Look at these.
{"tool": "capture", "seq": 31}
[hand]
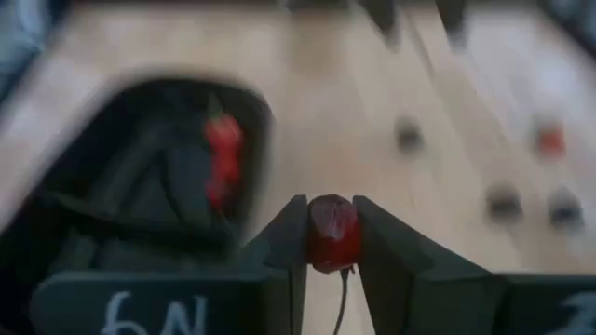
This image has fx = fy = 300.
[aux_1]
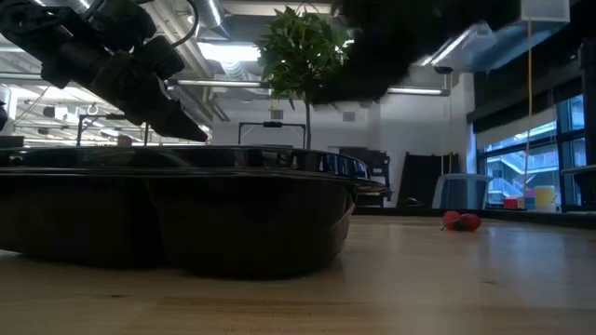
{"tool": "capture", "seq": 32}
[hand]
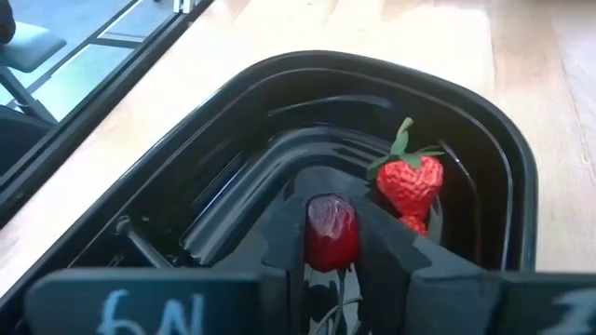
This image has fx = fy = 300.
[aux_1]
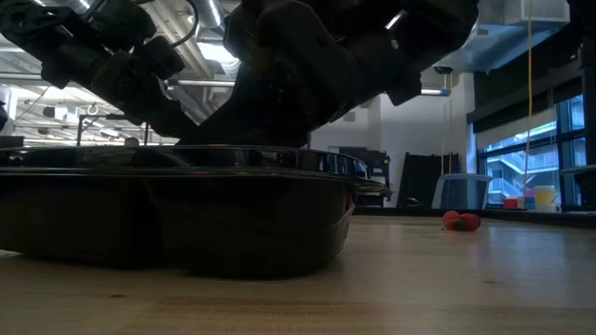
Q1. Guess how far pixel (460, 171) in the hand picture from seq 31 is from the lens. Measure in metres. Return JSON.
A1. {"value_m": 0.293}

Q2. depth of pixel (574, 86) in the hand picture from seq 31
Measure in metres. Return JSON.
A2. {"value_m": 0.379}

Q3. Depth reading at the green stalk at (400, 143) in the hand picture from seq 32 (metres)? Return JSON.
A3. {"value_m": 0.159}

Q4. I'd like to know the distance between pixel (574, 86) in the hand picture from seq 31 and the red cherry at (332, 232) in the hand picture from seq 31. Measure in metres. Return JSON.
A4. {"value_m": 0.463}

